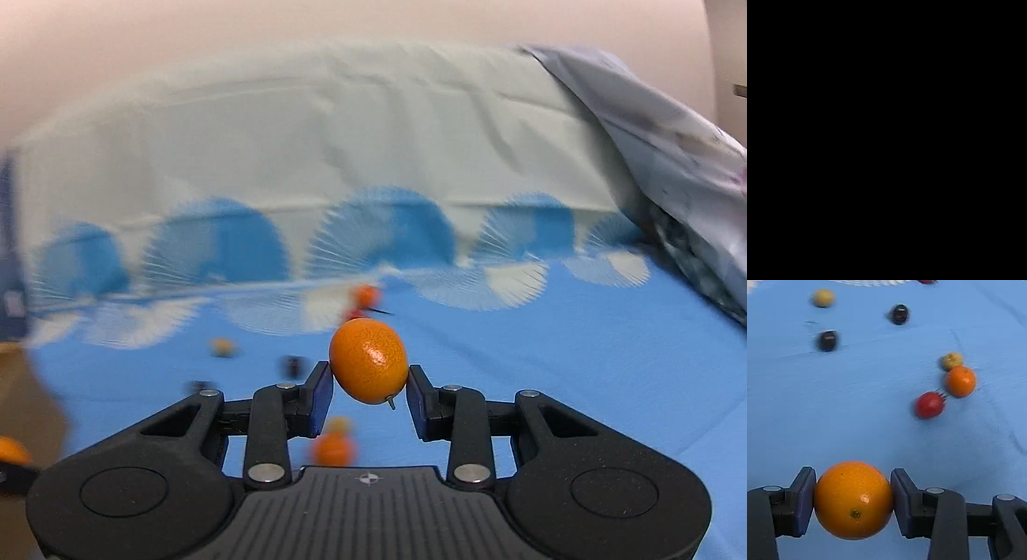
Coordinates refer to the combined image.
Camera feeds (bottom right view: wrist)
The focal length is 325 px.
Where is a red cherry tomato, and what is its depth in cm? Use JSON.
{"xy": [928, 405], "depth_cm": 36.9}
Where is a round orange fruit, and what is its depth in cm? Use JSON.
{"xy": [853, 499], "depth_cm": 11.6}
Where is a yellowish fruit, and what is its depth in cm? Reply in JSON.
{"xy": [951, 360], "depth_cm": 41.7}
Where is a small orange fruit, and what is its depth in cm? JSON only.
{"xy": [960, 380], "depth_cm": 38.7}
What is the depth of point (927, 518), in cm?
9.5
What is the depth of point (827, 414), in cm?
37.2
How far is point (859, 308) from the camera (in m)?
0.471
